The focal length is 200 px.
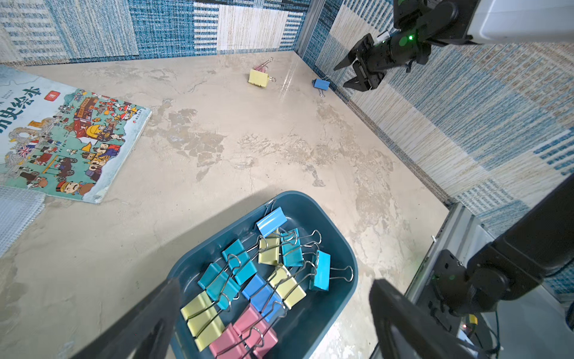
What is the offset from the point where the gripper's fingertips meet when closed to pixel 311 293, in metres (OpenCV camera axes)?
(0.053, 0.125, 0.218)

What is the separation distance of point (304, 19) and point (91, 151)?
73.4 centimetres

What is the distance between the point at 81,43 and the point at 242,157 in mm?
385

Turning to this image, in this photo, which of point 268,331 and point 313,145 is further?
point 313,145

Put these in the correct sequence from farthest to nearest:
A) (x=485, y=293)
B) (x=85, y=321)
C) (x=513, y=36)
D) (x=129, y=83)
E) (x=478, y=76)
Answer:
(x=478, y=76) > (x=129, y=83) > (x=485, y=293) > (x=513, y=36) > (x=85, y=321)

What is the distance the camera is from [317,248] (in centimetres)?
35.3

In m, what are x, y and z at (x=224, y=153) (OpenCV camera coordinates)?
(-0.105, -0.037, 0.400)

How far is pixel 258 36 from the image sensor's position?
64.9 centimetres

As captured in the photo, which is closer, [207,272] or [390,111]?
[207,272]

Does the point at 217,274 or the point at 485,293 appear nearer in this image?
the point at 217,274

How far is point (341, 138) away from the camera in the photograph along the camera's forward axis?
0.556 metres

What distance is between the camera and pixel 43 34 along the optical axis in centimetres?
36.2

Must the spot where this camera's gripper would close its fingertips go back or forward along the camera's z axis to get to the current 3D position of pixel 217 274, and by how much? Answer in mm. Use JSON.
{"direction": "forward", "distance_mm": 168}

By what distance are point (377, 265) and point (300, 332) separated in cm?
20.3

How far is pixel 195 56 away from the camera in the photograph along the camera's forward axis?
52.6 centimetres

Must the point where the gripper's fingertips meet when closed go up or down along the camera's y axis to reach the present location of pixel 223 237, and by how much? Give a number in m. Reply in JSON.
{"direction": "down", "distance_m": 0.027}

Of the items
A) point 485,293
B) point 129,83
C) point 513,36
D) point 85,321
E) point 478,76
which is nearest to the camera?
point 85,321

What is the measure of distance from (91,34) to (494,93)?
2.879 feet

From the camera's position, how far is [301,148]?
0.483 metres

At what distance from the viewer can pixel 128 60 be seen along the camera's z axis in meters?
0.443

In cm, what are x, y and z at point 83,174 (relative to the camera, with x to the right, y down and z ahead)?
(-28.2, 0.2, 29.3)

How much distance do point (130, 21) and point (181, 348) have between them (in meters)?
0.563

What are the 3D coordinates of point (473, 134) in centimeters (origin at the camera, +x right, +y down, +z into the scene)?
(49.6, -9.2, 50.8)

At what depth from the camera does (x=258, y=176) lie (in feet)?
1.309

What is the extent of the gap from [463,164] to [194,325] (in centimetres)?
70.2

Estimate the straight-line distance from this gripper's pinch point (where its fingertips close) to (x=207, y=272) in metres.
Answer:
0.204

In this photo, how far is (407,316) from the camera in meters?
0.074
